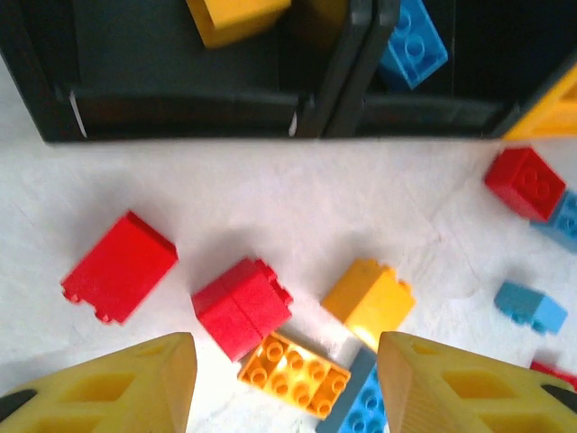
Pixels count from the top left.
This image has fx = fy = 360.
Q: Tap the yellow brick at <370, 298> on its left side, camera view. Does the yellow brick at <370, 298> end up farther or closer, relative to the red brick at <242, 307>?
A) farther
B) closer
A: A
Q: To widen the gap between the yellow brick at <370, 298> and the red brick at <242, 307> by nudging only the red brick at <242, 307>, which side of the red brick at <242, 307> do you touch, left or right, in the camera's view?
A) right
B) left
A: A
